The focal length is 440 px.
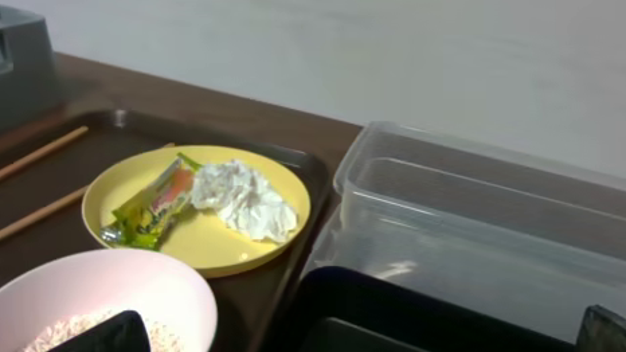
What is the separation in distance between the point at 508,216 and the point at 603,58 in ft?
0.883

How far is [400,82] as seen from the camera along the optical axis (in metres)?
0.579

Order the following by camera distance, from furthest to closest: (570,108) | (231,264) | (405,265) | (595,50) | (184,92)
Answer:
(184,92) > (570,108) > (595,50) > (405,265) > (231,264)

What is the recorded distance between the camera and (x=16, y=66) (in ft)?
1.627

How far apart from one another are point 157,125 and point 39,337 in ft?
1.016

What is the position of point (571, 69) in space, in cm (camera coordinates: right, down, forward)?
(31.4, -13.0, 50.3)

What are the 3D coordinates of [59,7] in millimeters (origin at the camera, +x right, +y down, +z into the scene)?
(-379, -254, 698)

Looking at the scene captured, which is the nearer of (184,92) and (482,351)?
(482,351)

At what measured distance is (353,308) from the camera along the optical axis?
0.979ft

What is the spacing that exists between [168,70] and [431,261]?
1.665 ft

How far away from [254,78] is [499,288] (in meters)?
0.448

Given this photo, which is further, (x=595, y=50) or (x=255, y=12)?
(x=255, y=12)

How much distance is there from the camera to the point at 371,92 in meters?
0.598

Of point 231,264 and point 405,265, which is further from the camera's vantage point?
point 405,265

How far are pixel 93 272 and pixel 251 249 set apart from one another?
0.120 meters

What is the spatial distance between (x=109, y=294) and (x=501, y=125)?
19.33 inches

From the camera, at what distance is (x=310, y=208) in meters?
0.407

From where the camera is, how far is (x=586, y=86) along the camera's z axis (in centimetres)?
50.6

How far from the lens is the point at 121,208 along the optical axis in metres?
0.347

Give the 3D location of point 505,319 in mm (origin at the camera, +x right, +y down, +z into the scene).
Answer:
(145, 107, 312)

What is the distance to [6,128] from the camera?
1.623ft

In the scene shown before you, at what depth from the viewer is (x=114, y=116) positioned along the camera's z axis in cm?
52.7

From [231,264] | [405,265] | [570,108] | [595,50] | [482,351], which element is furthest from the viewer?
[570,108]
